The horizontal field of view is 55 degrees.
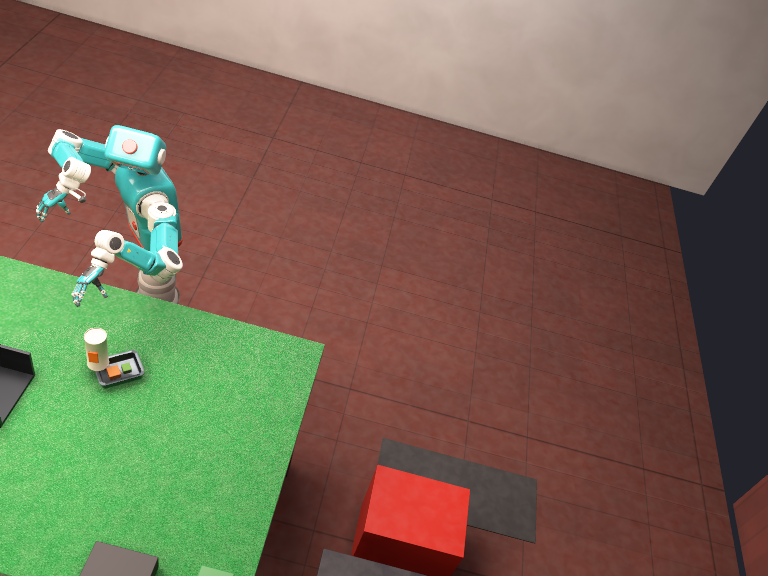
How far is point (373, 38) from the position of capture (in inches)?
185.13

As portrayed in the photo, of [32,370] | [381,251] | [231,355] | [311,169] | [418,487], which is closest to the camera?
[32,370]

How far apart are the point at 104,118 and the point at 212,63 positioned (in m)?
0.949

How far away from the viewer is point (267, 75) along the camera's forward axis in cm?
496.4

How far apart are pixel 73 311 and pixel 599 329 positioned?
8.809ft

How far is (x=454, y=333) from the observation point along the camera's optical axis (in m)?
3.709

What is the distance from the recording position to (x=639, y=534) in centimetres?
313.9

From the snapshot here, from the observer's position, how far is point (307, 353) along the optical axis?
243.7cm

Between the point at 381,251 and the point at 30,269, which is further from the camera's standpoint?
the point at 381,251

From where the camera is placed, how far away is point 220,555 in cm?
192.4

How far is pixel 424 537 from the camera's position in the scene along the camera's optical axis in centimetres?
257.6

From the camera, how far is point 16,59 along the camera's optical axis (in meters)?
4.498

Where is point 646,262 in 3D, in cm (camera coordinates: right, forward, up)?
(158.5, 443.8, 15.4)

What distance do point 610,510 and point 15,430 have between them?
7.812 ft

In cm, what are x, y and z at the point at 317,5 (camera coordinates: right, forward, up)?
(-41.7, 461.4, 177.3)

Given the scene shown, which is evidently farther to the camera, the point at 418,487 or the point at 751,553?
the point at 751,553

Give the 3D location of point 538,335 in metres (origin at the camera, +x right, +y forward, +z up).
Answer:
(0.804, 3.824, -0.247)

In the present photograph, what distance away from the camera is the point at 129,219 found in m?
2.489

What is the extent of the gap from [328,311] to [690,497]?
74.12 inches

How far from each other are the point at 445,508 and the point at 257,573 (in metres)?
0.728

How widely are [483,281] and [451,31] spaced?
166.7 cm

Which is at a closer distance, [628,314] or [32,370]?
[32,370]

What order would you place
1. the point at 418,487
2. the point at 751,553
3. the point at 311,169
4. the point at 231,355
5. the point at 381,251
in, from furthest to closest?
1. the point at 311,169
2. the point at 381,251
3. the point at 751,553
4. the point at 418,487
5. the point at 231,355
